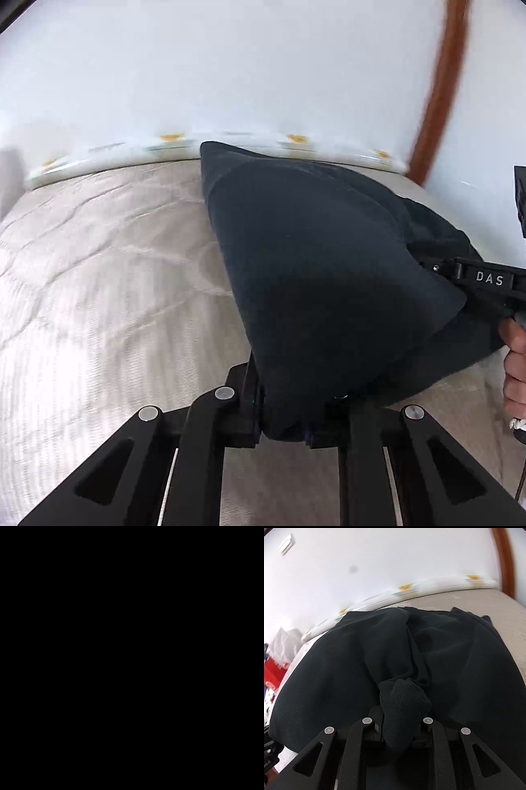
Operator: Estimate, in the real 3D scene, the distance from the bed at (80,283) to the spot at (189,310). Use meters.
Robot: Approx. 0.111 meters.
Operator: How far off is the spot at (172,87) from the spot at (261,105)? Use meters.
Robot: Approx. 0.178 meters.
Operator: which one closer to camera, the spot at (305,148) or the bed at (80,283)?
Robot: The bed at (80,283).
